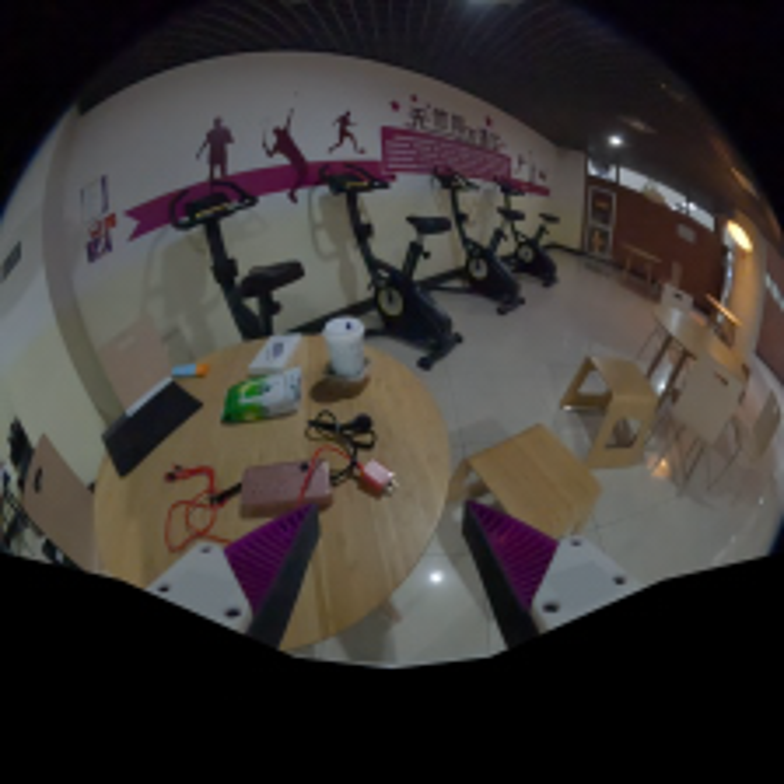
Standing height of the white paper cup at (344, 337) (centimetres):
15.3
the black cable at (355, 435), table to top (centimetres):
3.0
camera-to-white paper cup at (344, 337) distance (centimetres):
62.3
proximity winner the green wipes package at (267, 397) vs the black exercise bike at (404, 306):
green wipes package
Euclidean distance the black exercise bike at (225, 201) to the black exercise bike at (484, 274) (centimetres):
254.4
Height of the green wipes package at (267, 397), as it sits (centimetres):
4.1
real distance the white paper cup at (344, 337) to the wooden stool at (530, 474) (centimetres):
70.6
